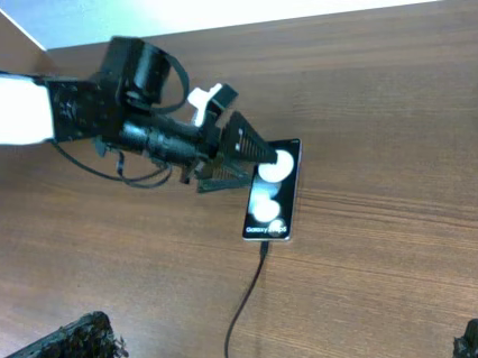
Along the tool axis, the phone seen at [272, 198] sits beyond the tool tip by 41 cm.
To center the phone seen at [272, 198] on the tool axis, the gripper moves 3 cm to the left and 14 cm down.
